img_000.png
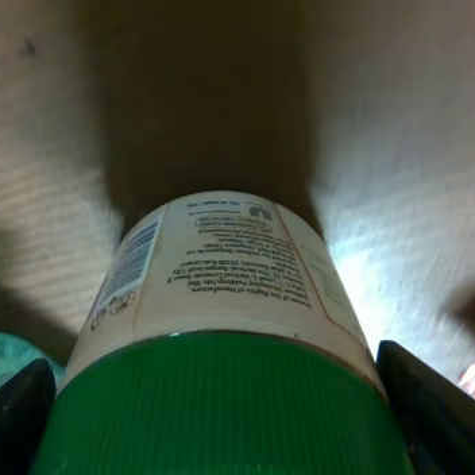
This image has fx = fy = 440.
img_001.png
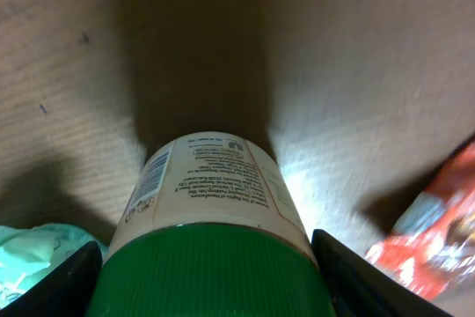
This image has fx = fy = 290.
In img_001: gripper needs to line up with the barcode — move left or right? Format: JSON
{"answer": "left"}
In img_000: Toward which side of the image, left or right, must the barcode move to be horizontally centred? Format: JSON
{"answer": "right"}
